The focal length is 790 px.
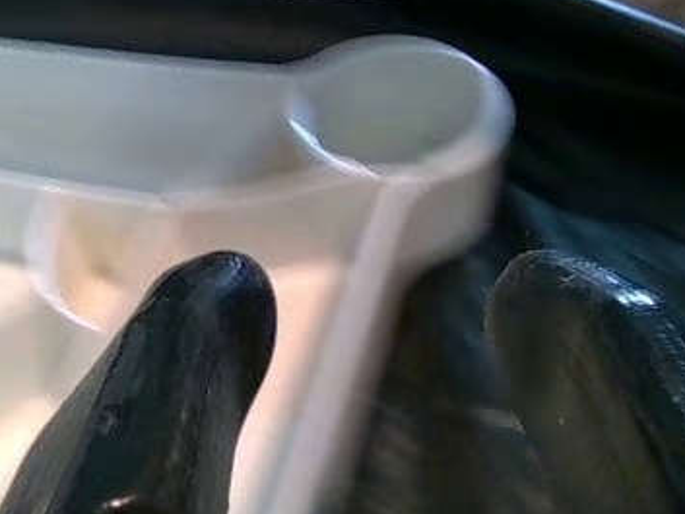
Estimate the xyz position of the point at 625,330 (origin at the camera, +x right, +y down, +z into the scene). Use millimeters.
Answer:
(26, 7, 75)

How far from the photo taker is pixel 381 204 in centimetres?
16.5

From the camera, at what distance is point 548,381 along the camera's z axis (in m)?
0.088

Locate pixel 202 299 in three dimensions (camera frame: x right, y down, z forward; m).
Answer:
(-0.014, 0.004, 0.082)

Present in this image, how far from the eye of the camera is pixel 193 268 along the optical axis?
0.089 metres

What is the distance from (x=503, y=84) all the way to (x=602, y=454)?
0.151 meters

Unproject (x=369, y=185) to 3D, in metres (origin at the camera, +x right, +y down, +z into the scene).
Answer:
(0.006, -0.015, 0.166)

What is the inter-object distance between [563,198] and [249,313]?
120mm

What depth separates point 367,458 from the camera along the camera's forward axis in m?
0.150

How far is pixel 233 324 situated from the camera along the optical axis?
0.084 metres

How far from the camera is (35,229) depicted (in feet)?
0.575

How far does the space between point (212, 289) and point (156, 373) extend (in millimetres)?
14

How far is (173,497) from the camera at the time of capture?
6.2 centimetres

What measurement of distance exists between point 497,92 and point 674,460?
0.136 m

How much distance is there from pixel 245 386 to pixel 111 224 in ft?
0.323

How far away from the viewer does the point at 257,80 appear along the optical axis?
0.620ft

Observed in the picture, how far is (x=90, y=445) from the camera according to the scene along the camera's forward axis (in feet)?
0.214
